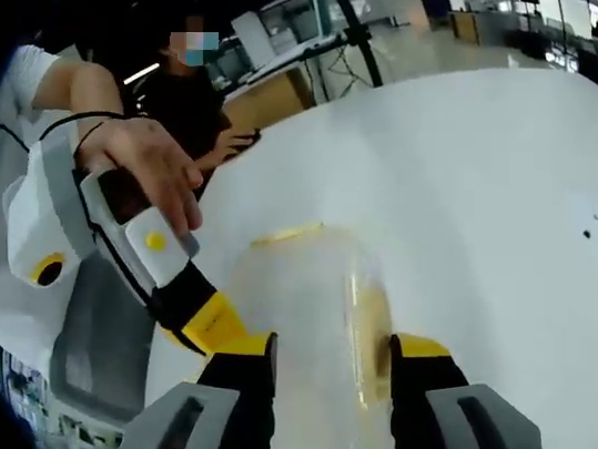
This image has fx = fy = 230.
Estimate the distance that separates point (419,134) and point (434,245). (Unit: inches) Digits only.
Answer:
8
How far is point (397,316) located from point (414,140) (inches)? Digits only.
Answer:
10
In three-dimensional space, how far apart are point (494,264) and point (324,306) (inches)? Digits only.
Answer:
6
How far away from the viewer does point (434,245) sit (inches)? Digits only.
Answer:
7
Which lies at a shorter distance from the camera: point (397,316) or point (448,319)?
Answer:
point (448,319)
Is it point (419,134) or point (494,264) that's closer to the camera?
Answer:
point (494,264)
